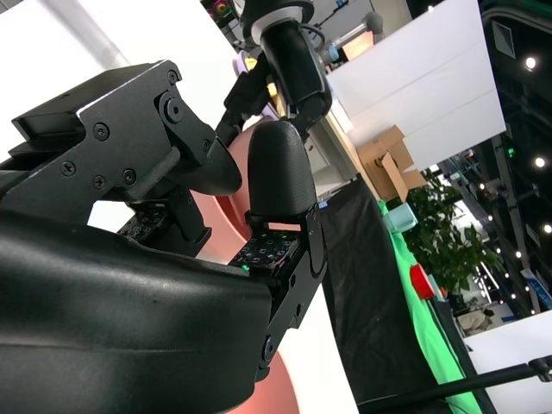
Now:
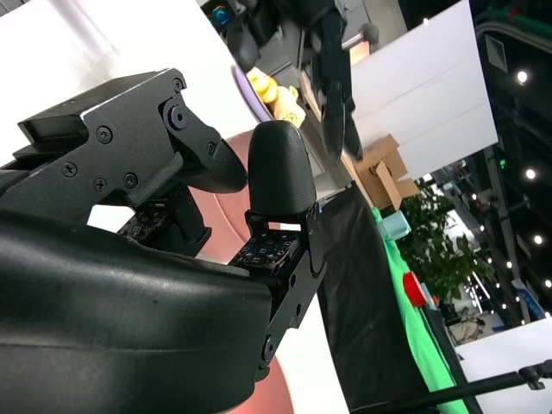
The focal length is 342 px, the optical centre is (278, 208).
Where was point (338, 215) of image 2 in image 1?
[343, 208]
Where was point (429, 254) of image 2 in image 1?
[436, 245]
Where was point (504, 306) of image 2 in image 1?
[513, 296]
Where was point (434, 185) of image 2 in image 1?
[441, 176]
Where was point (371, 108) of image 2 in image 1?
[376, 98]
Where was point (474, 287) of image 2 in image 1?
[483, 278]
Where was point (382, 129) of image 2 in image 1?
[387, 120]
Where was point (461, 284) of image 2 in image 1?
[469, 274]
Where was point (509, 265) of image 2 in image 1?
[518, 254]
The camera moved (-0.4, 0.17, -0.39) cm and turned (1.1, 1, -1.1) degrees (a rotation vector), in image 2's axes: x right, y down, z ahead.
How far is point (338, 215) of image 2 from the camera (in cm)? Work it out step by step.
In image 1: (343, 208)
Lens distortion: small
Without the rotation = (343, 208) rotated by (-1.1, -1, 1.1) degrees = (337, 216)
Disparity in x = 337 - 338 = -1 px, too small to triangulate
Estimated depth ≈ 115.5 cm
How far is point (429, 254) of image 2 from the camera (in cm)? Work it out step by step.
In image 1: (436, 245)
Lens distortion: small
Without the rotation = (436, 245) rotated by (-1.1, -1, 1.1) degrees = (428, 254)
Disparity in x = 428 - 429 = -1 px, too small to triangulate
Estimated depth ≈ 366.4 cm
